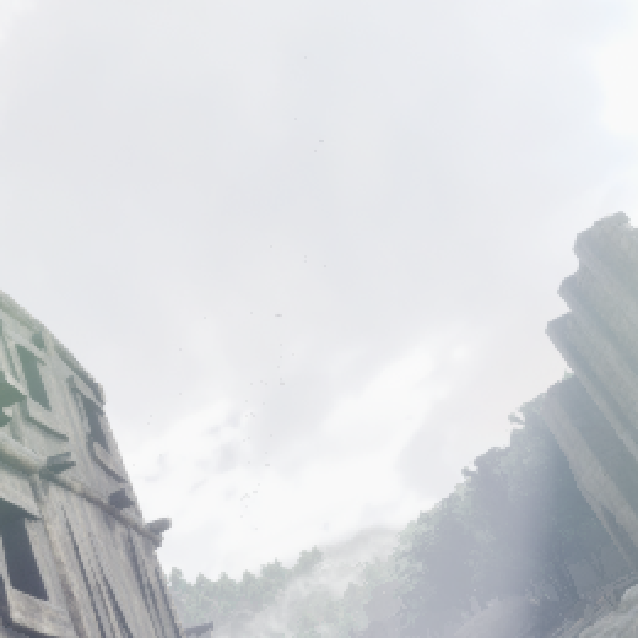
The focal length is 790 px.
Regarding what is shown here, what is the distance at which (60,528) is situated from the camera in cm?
907

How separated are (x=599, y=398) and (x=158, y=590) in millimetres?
31188

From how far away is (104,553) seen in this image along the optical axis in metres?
10.3

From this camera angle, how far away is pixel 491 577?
79236mm

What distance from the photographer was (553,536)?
60.5 metres

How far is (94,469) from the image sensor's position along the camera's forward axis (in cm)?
1176

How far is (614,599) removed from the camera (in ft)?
146

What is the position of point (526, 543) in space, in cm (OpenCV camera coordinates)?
(1431, 1497, 5970)

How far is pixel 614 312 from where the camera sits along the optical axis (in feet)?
110

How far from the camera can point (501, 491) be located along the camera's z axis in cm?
6188

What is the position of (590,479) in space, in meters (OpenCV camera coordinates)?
(14.76, 8.25, 46.43)

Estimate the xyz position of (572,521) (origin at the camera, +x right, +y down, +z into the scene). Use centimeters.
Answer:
(1608, 1226, 5448)

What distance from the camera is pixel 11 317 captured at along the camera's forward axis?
11066 millimetres
